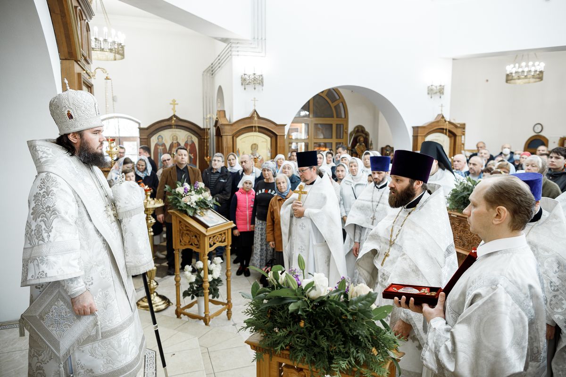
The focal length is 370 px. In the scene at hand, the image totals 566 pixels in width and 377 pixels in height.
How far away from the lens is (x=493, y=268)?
1512 mm

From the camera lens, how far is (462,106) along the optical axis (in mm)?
15531

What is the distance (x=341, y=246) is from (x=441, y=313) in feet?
8.62

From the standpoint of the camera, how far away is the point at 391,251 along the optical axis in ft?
8.79

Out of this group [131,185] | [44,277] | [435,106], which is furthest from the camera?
[435,106]

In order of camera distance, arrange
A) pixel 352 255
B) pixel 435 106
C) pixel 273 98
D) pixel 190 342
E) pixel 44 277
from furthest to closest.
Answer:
pixel 435 106, pixel 273 98, pixel 352 255, pixel 190 342, pixel 44 277

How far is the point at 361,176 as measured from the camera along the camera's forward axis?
602cm

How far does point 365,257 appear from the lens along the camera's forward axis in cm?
295

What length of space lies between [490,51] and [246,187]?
9246 mm

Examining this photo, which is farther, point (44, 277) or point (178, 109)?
point (178, 109)

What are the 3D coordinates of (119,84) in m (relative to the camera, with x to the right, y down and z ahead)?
(-5.19, -3.32, 11.62)

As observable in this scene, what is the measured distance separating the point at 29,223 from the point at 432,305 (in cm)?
208

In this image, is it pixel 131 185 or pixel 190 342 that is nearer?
pixel 131 185

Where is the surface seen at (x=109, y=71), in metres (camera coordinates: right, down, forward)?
(-5.46, -3.68, 11.52)

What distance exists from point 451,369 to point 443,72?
37.8 feet

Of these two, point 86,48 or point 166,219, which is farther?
point 166,219

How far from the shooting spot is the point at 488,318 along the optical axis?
4.67 ft

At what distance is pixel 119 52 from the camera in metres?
8.70

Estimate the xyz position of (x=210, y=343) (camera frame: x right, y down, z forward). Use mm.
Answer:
(-749, 1609, 3785)

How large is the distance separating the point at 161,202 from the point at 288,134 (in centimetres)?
1068

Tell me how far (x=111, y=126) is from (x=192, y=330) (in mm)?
9546

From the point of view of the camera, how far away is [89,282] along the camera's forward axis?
2.09m

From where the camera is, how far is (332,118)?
50.6 feet
